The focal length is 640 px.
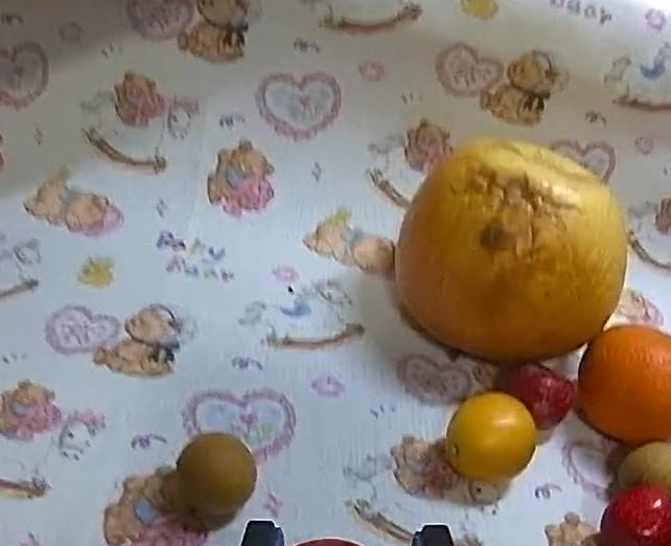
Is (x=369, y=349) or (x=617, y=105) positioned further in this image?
(x=617, y=105)

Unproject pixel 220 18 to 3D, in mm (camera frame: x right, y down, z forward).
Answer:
(-48, -108, 252)

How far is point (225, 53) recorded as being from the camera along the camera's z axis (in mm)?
263

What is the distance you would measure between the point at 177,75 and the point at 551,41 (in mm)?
159

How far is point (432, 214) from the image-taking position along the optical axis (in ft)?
0.720

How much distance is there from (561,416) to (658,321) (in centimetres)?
12.2

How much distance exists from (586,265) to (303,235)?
0.426 feet

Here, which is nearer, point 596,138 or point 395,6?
point 395,6

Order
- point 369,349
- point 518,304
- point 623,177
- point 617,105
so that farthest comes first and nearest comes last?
point 623,177
point 617,105
point 369,349
point 518,304

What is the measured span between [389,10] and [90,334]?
0.171 meters

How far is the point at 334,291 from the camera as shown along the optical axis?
265 mm

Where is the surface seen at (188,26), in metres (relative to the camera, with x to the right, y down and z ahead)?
(-0.061, -0.106, 0.255)

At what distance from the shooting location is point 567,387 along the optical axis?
8.28 inches

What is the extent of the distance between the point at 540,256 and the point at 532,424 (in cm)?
5.4

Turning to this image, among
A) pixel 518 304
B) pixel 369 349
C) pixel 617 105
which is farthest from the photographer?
pixel 617 105

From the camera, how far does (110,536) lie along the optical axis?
6.33 inches

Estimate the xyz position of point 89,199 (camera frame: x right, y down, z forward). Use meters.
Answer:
(-0.113, -0.037, 0.281)

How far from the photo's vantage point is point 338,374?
0.227 m

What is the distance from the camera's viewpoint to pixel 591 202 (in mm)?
206

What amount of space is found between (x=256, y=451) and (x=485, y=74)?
182 mm

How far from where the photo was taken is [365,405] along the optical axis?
21.7cm

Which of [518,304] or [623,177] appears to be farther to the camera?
[623,177]

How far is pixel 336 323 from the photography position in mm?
249
